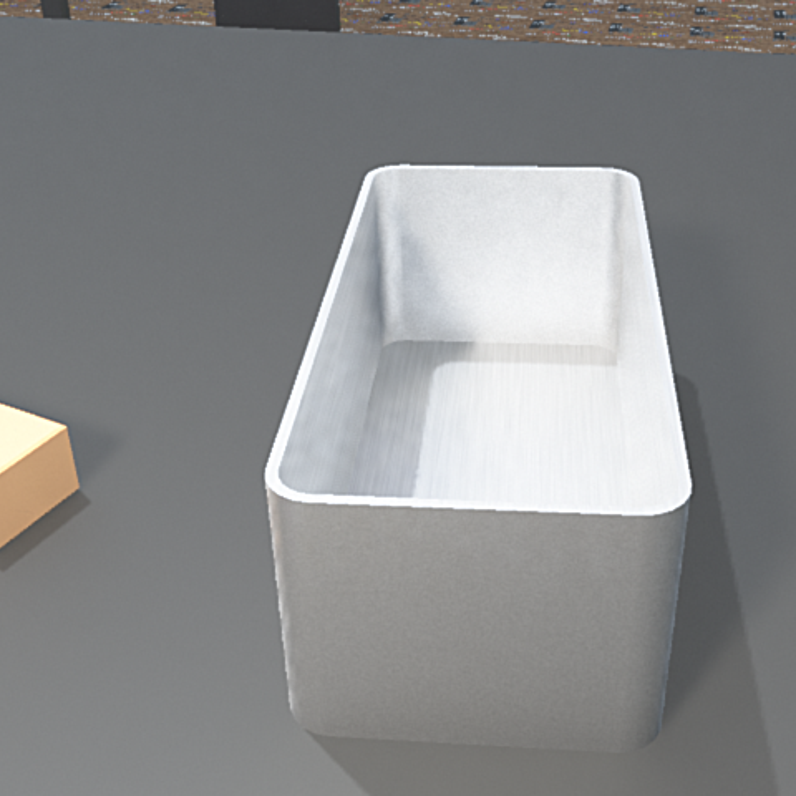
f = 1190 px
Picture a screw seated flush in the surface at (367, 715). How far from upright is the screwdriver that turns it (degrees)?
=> 90
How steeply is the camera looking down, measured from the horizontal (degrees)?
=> 32
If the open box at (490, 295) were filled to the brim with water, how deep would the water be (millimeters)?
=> 60
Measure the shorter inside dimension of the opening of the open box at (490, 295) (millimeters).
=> 76
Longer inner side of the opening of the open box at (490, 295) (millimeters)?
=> 165
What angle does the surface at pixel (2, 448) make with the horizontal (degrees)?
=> 0
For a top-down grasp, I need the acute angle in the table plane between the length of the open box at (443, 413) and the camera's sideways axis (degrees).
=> 84
